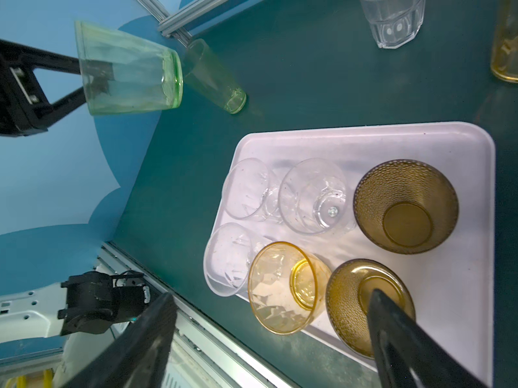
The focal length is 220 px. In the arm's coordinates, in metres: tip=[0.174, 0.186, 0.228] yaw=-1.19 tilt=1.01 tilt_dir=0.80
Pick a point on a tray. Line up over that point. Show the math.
Tray: pixel (447, 276)
Where the gripper would land: (364, 296)
Error right in the image: about 0.085 m
Error up in the image: about 0.019 m
Image right, in the arm's axes = (cos(yaw), sin(yaw)) = (cos(-1.19), sin(-1.19)) = (0.372, -0.928)
Image up, in the arm's axes = (-sin(yaw), cos(yaw)) = (0.928, 0.372)
Move = error right * image right + error up * image up = 0.085 * (0.372, -0.928) + 0.019 * (0.928, 0.372) = (0.049, -0.072) m
Target = tip + move = (0.174, 0.186) + (0.049, -0.072) = (0.223, 0.114) m
Distance to move = sqrt(0.049^2 + (-0.072)^2) = 0.087 m
Lined up to begin with (within 0.02 m)? 0.087 >= 0.02, so no
